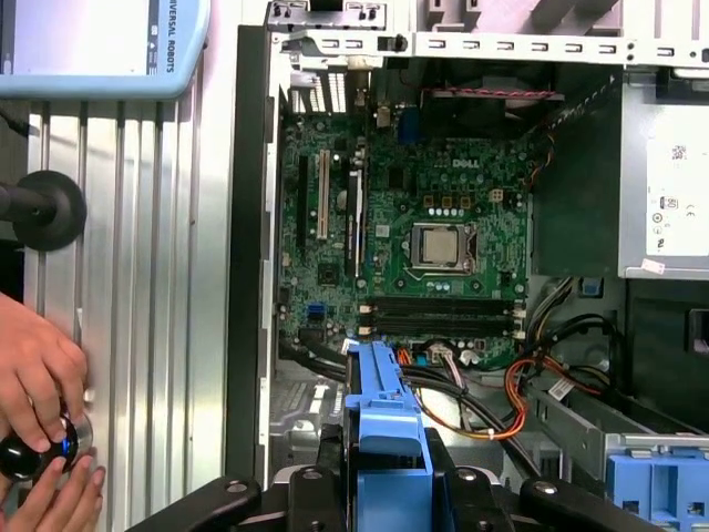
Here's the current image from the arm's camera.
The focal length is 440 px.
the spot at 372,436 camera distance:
0.12 meters.
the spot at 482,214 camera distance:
0.43 meters.
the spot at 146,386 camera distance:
0.45 meters.
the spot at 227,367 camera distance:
0.28 meters.
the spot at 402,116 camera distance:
0.41 meters.
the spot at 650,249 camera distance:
0.29 meters.
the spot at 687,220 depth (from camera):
0.29 meters.
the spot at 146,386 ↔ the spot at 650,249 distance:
0.47 meters.
